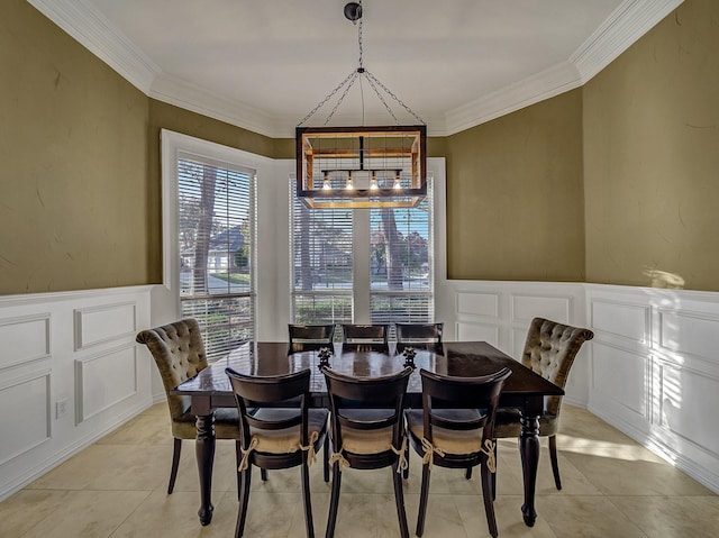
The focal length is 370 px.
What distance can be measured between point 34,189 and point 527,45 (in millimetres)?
3879

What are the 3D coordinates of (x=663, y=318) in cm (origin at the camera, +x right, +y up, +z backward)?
(213, -35, -258)

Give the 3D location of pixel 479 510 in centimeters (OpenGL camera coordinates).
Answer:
(66, -134, -204)

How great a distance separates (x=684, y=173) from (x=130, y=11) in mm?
4016

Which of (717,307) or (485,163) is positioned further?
(485,163)

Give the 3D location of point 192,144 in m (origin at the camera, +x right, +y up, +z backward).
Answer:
(-1.73, 1.29, -3.83)

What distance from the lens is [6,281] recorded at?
7.20 ft

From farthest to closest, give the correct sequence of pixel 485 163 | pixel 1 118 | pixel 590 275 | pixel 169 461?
1. pixel 485 163
2. pixel 590 275
3. pixel 169 461
4. pixel 1 118

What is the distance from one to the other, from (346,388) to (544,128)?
11.2 ft

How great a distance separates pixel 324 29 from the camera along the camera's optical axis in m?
2.89

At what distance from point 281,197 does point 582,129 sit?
3.28 m

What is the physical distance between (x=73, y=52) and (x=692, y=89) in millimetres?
4254

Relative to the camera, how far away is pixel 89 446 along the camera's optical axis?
9.10 ft

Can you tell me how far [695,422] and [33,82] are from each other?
4.76 metres

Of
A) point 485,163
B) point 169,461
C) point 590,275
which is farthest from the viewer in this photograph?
point 485,163

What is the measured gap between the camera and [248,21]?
281 centimetres

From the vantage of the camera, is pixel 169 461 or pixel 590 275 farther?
pixel 590 275

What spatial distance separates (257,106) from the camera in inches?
166

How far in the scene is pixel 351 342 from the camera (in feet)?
10.1

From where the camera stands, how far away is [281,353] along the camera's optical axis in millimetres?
2596

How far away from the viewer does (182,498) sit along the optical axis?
217cm

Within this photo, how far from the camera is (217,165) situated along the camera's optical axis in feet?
13.4

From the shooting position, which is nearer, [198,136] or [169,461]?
[169,461]
